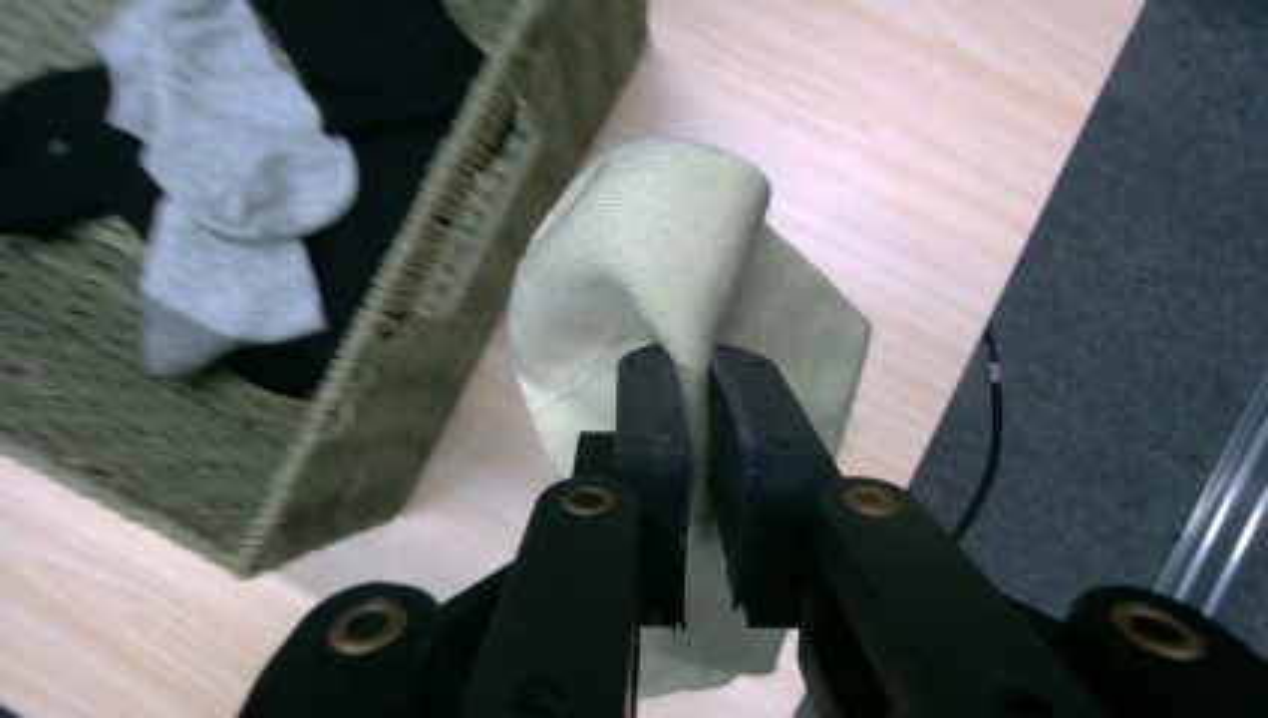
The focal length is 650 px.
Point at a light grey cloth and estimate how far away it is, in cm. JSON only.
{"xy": [243, 160], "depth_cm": 28.3}
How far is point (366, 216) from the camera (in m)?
0.294
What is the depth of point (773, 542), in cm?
7.9
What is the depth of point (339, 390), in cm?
18.4
